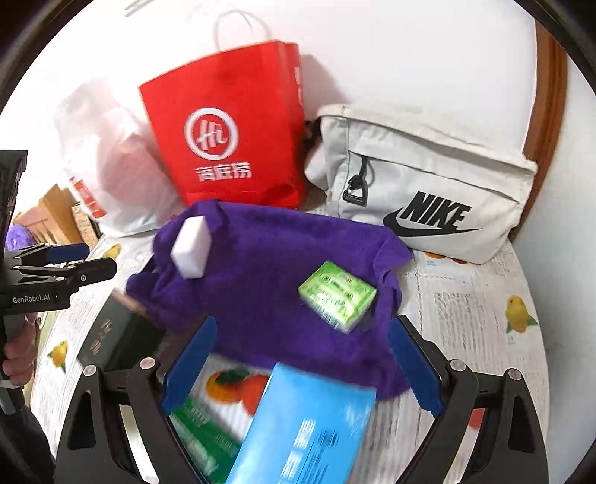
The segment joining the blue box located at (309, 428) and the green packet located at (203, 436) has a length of 0.13 m.
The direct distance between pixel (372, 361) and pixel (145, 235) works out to 0.45 m.
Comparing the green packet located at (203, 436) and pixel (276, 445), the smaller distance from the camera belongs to pixel (276, 445).
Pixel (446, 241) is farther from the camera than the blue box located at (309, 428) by 0.14 m.
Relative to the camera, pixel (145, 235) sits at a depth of 0.39 m.
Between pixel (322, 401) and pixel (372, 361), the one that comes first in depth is pixel (322, 401).
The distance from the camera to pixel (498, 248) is 0.26 m.
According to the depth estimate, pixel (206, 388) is 0.21 m from the camera.
